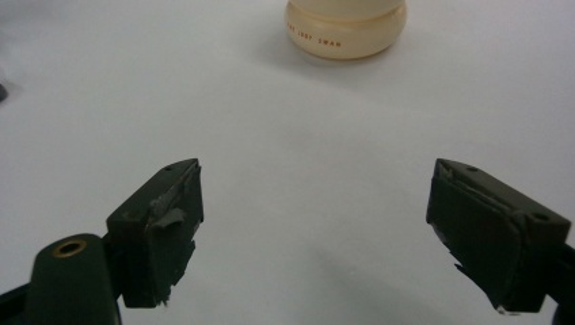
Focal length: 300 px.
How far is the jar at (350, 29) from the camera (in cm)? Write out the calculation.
Physical size ~ 9.1 cm
Endpoints: (288, 29), (402, 29)
Apparent size = 402 - 288 = 114 px
Depth = focal length * physical size / apparent size = 300 * 9.1 / 114 = 23.9 cm
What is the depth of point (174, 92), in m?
0.238
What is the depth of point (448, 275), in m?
0.140
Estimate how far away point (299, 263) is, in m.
0.149
